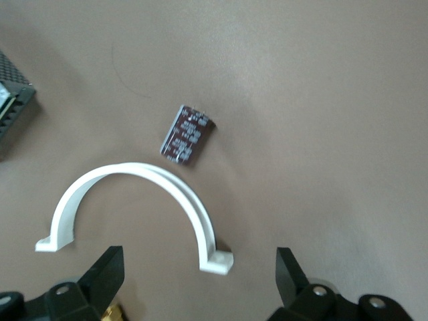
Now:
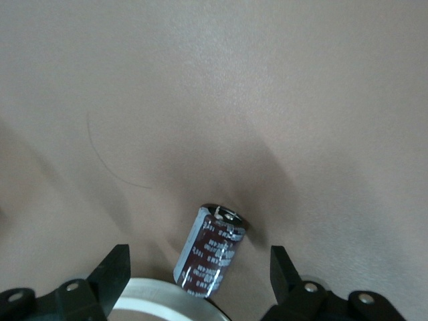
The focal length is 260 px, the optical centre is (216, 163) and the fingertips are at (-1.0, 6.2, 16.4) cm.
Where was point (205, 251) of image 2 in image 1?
[181, 129]
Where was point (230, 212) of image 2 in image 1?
[202, 112]
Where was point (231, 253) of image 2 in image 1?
[198, 133]
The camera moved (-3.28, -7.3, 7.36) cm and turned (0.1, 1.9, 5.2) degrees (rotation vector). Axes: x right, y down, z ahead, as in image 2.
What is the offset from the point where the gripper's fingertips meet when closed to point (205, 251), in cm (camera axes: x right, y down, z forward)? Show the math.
Match in image 1: (181, 129)
Lens distortion: small
With the camera's turn undone = (181, 129) rotated by (-0.1, -1.9, -5.2) degrees = (169, 133)
Parallax in y = 133 - 251 = -118 px
Pixels from centre = 133 - 163 = -30 px
Depth = (focal length * move down - pixels from centre * move ahead) / parallax = (260 * (-7.3) - (-30) * 7.36) / (-118) = (-1898 - (-220.8)) / (-118) = -1677.2 / (-118) = 14.2 cm
Right of the camera = (x - centre x) * depth / focal length = (205 - 216) * 14.2 / 260 = -0.6 cm
Down from the camera = (y - centre y) * depth / focal length = (251 - 163) * 14.2 / 260 = 4.8 cm
Offset = (right, down, depth) - fingertips = (-0.6, 4.8, 14.2) - (-1.0, 6.2, 16.4) = (0.4, -1.4, -2.2) cm
Between the fingers? maybe
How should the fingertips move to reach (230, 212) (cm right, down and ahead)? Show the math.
Match in image 1: (202, 112)
Lens distortion: small
With the camera's turn undone = (202, 112) rotated by (-0.1, -1.9, -5.2) degrees = (189, 114)
Parallax in y = 114 - 212 = -98 px
Pixels from centre = 114 - 163 = -49 px
Depth = (focal length * move down - pixels from centre * move ahead) / parallax = (260 * (-7.3) - (-49) * 7.36) / (-98) = (-1898 - (-360.64)) / (-98) = -1537.36 / (-98) = 15.7 cm
Right of the camera = (x - centre x) * depth / focal length = (230 - 216) * 15.7 / 260 = 0.8 cm
Down from the camera = (y - centre y) * depth / focal length = (212 - 163) * 15.7 / 260 = 3.0 cm
Offset = (right, down, depth) - fingertips = (0.8, 3.0, 15.7) - (-1.0, 6.2, 16.4) = (1.8, -3.2, -0.7) cm
Between the fingers? no
